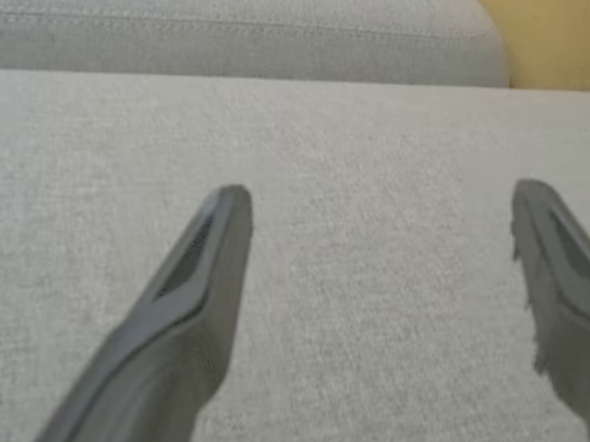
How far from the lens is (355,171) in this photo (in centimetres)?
27.3

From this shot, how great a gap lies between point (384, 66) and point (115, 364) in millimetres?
484

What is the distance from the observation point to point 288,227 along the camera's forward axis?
0.774 ft

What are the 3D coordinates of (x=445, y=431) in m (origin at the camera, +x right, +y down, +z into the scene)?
(0.040, 0.056, 0.180)

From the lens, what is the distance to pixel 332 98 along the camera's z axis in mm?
344

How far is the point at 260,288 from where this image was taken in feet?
0.693

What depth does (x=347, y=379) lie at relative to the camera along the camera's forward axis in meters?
0.188

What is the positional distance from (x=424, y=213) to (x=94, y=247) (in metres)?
0.117

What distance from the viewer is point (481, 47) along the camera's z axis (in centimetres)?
57.8

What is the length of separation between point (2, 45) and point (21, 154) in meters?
0.226

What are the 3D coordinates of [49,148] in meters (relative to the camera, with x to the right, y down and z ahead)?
(-0.090, -0.028, 0.258)

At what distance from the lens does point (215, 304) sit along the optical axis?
8.7 centimetres

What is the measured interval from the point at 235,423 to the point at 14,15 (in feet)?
1.196

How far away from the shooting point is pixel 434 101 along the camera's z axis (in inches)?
13.91

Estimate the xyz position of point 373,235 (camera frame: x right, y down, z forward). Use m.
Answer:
(0.029, 0.005, 0.240)

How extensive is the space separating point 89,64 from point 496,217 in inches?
12.34

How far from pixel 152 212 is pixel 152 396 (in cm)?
16.3

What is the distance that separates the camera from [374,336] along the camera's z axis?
202mm
